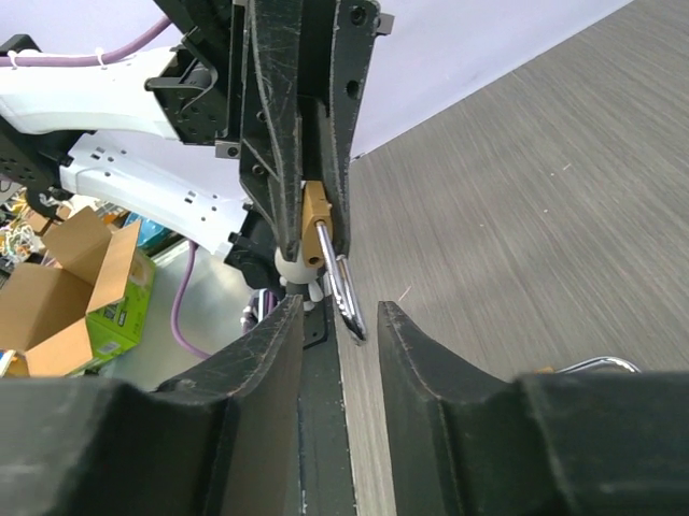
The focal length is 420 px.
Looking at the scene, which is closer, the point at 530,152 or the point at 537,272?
the point at 537,272

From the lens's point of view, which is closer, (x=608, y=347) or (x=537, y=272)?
(x=608, y=347)

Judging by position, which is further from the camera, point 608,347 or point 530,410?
point 608,347

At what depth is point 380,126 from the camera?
2.510 ft

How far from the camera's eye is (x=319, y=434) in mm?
462

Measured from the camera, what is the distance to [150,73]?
324 millimetres

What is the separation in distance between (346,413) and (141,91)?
367 millimetres

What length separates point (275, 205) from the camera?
21.2 cm

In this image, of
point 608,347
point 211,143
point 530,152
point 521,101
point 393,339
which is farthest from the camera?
point 521,101

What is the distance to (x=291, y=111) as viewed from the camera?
191 mm

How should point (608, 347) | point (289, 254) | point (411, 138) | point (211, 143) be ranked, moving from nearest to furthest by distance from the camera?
1. point (289, 254)
2. point (211, 143)
3. point (608, 347)
4. point (411, 138)

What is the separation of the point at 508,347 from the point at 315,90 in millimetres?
314

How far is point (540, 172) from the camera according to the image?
1.677ft

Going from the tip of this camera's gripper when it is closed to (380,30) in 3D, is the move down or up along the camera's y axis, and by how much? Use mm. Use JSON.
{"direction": "up", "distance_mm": 131}

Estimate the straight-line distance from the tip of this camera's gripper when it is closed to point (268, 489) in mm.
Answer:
78

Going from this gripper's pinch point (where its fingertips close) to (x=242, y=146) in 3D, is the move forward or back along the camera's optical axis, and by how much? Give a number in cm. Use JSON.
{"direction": "forward", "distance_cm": 7.9}

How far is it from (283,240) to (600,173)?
1.402 ft

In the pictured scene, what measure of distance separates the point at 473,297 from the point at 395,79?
428 millimetres

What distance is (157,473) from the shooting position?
0.040 metres

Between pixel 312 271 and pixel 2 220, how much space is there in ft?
14.924

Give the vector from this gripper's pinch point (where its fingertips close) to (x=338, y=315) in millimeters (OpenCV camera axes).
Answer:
(-7, 58, 402)

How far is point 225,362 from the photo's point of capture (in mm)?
86

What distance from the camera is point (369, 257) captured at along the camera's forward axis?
584 mm

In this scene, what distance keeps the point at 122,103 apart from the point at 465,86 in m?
0.566

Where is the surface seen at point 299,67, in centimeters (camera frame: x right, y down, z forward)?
(-2.3, -9.4, 20.8)

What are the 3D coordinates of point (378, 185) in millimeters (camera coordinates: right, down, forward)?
(51, -114, 666)

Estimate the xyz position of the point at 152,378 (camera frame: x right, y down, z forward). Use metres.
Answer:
(-0.315, 0.197, 0.680)
